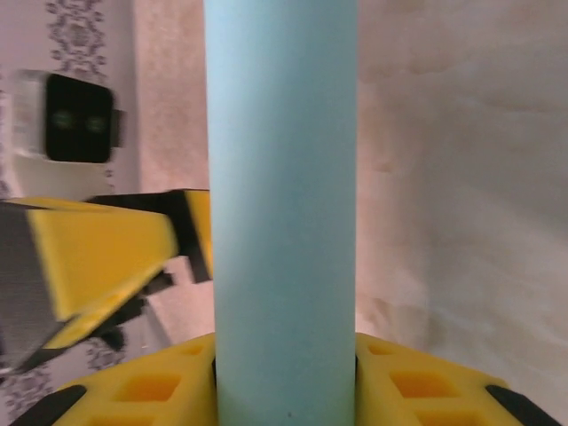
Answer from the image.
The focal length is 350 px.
Input: Tell me the distance from the viewpoint to the spot at (498, 240).
Output: Roughly 12.7 cm.
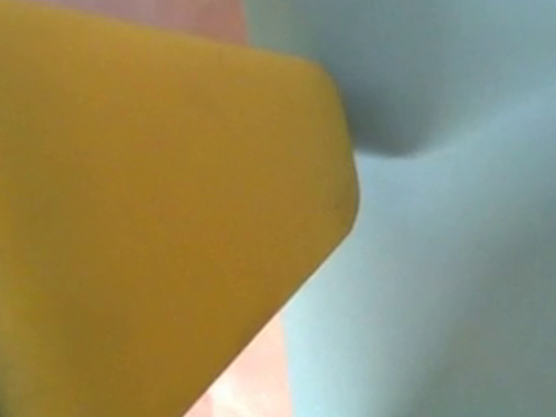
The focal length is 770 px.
Input: Tell me the distance from the viewpoint to the spot at (419, 77).
Output: Roughly 7.2 cm.
